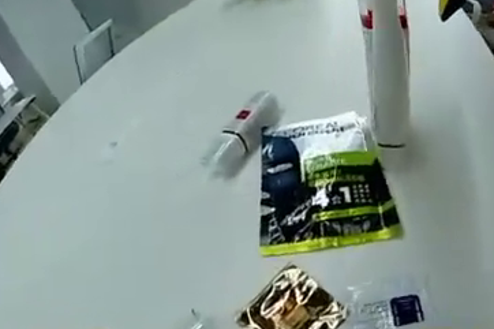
Query: Going left to right through the image, is the gold sachet near (x=291, y=316) the first of the gold sachet near (x=291, y=316) and the tube you would count?
Result: Yes
Query: If you spun the picture half a turn, which of the tube or the green-and-black packet near (x=322, y=182) would sit lower in the frame?
Result: The tube
Query: Panning which way, right or left, would be a mistake if you want the tube centred in the shot?
Result: Left
Query: In a vertically flipped version of this photo, is the green-and-black packet near (x=322, y=182) on the left or right?
Result: Right
Query: A horizontal line sweeps down the photo from the top edge. Which of the green-and-black packet near (x=322, y=182) or the tube does it touch first?
Result: The tube
Query: Of the statements the green-and-black packet near (x=322, y=182) is nearer or the tube is nearer, regarding closeness to the lens, which one is an error?
Result: The green-and-black packet is nearer
